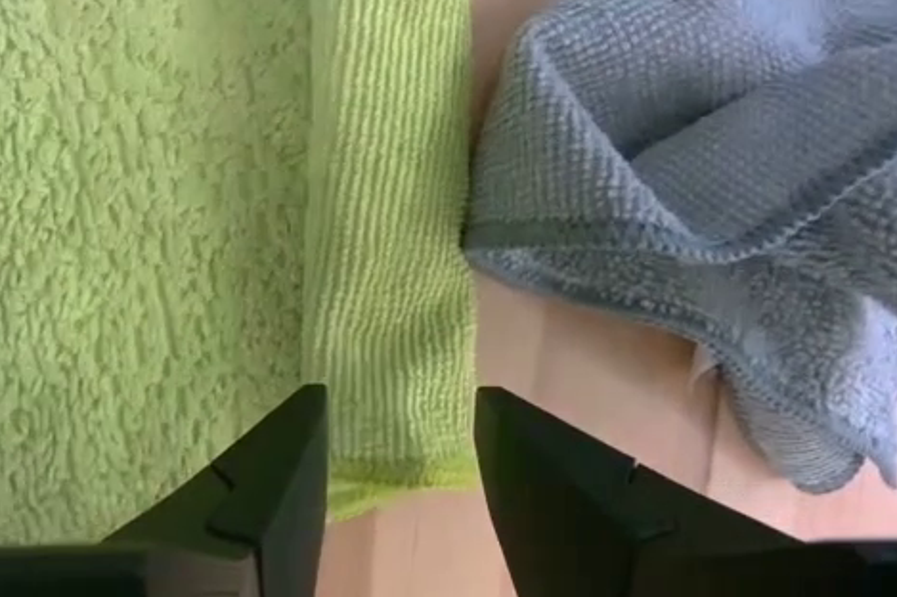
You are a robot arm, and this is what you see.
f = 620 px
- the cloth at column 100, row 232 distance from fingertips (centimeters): 7
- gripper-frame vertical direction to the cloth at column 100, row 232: up
